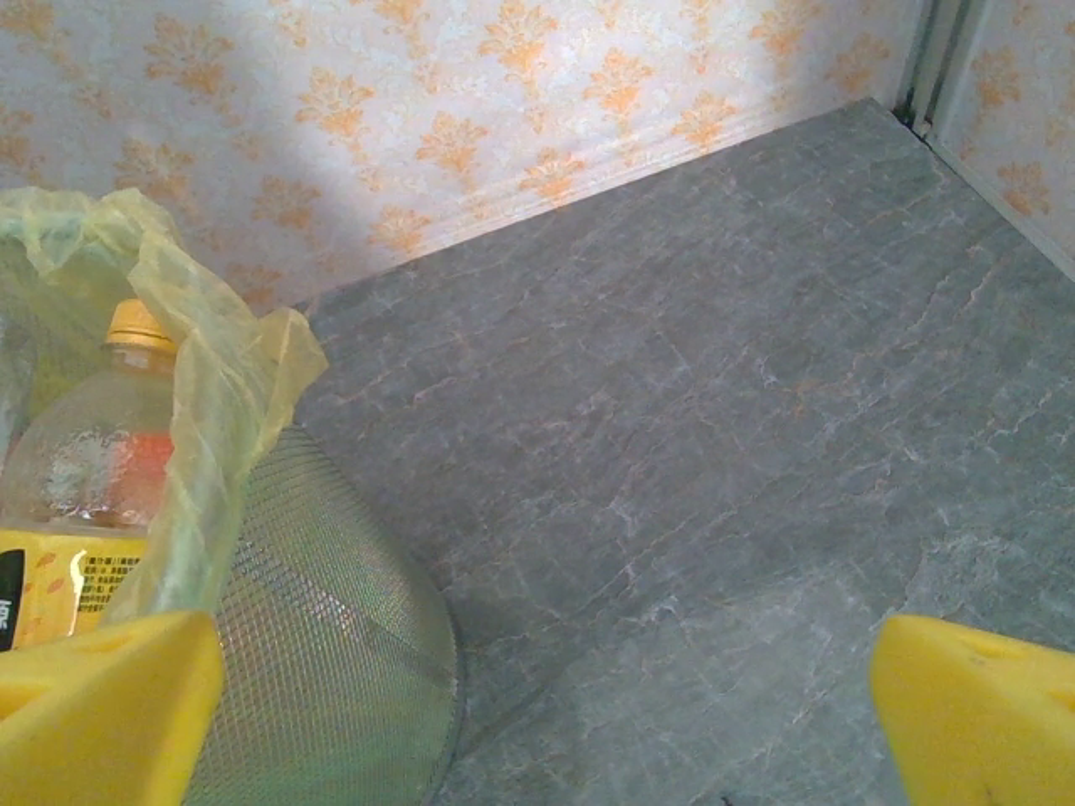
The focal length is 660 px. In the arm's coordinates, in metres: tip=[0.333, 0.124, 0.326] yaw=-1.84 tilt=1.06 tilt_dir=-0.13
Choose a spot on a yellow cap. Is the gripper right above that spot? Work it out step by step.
Yellow cap: at (131, 326)
Spot straight below the gripper: (686, 779)
Error right in the image ≈ -0.159 m
Error up in the image ≈ 0.125 m
Image right, in the arm's axes = (cos(yaw), sin(yaw)) = (cos(-1.84), sin(-1.84)) = (-0.266, -0.964)
Image up, in the arm's axes = (-sin(yaw), cos(yaw)) = (0.964, -0.266)
Move = error right * image right + error up * image up = -0.159 * (-0.266, -0.964) + 0.125 * (0.964, -0.266) = (0.163, 0.120) m
Goal = tip + move = (0.333, 0.124) + (0.163, 0.120) = (0.496, 0.244) m
Length of the move = sqrt(0.163^2 + 0.120^2) = 0.202 m
Lined up (within 0.02 m)? 0.202 >= 0.02, so no
